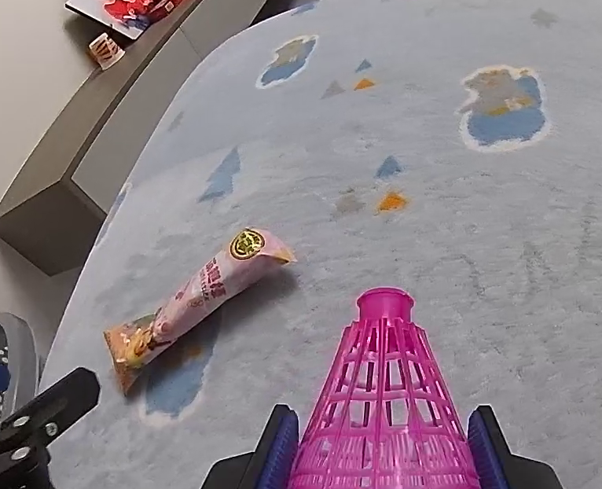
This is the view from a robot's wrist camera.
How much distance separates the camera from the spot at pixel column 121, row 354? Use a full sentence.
The depth of the spot at pixel column 121, row 354 is 26.5 centimetres.

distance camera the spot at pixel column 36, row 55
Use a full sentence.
Along the camera's viewing axis, the spot at pixel column 36, row 55 is 104.2 centimetres out.

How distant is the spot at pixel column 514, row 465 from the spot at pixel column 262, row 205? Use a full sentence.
The spot at pixel column 262, row 205 and the spot at pixel column 514, row 465 are 25.1 centimetres apart.

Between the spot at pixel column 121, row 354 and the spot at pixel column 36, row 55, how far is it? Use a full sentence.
A string stretched from the spot at pixel column 36, row 55 to the spot at pixel column 121, row 354 would measure 112.1 centimetres.

